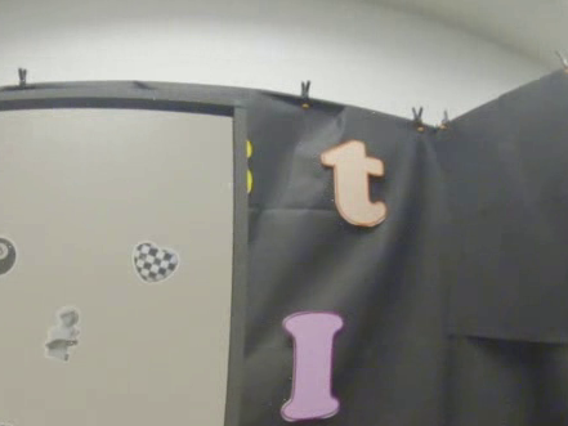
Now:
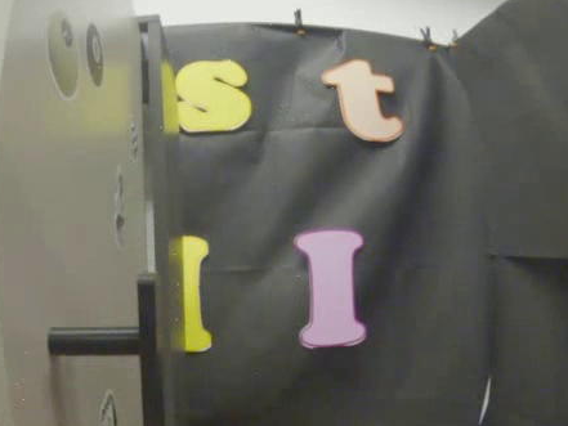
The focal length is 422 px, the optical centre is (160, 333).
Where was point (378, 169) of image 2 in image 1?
[361, 253]
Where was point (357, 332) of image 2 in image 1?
[331, 406]
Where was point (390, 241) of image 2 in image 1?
[365, 322]
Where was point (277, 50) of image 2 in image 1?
[281, 124]
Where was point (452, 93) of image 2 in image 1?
[432, 177]
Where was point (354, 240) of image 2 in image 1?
[336, 322]
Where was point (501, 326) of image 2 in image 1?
[456, 395]
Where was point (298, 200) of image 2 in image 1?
[287, 280]
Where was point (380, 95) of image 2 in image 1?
[370, 179]
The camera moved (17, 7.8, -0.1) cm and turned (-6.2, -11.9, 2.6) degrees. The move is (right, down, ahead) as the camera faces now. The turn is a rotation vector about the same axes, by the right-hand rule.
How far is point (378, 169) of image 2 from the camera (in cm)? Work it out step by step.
Match in image 1: (361, 253)
Lens distortion: too large to triangulate
Depth ≈ 79.5 cm
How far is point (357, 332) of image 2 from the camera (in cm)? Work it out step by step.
Match in image 1: (331, 406)
Lens distortion: too large to triangulate
Depth ≈ 87.5 cm
